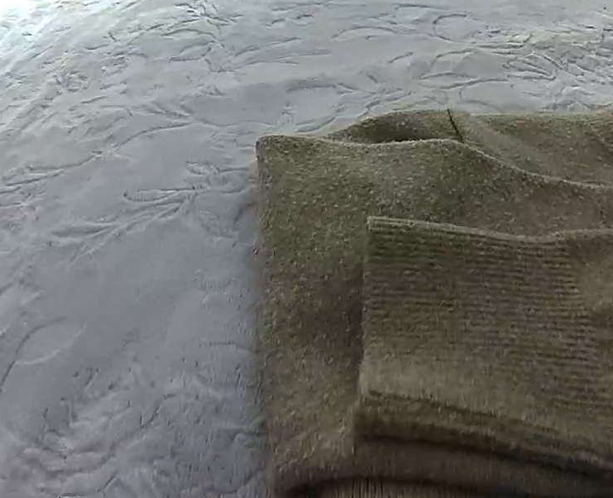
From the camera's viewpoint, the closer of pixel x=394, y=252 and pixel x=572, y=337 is pixel x=572, y=337.
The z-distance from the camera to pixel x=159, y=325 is 0.18 metres.
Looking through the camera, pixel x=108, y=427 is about 0.15 metres away.
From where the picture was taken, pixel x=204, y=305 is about 0.19 metres away.
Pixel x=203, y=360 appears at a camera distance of 0.17 metres.
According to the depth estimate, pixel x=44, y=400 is 0.16 metres from the camera.
